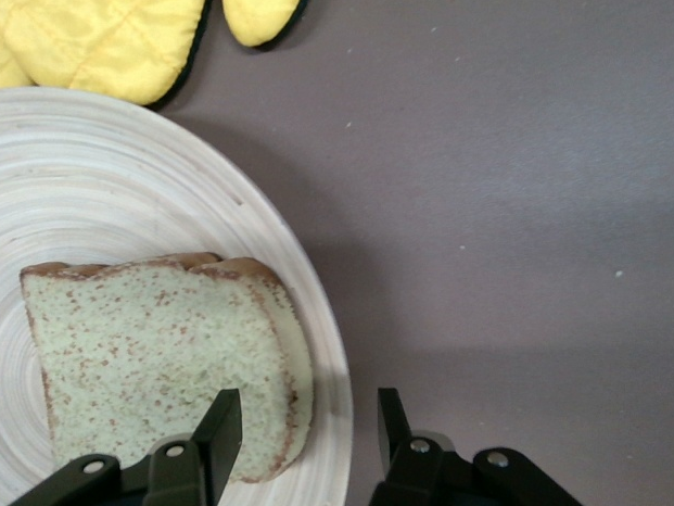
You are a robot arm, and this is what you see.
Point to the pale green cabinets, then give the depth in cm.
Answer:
I can't spot any pale green cabinets.
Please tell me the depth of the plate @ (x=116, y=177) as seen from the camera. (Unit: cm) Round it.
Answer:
20 cm
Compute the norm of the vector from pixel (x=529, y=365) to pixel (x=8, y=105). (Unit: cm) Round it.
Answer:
28 cm
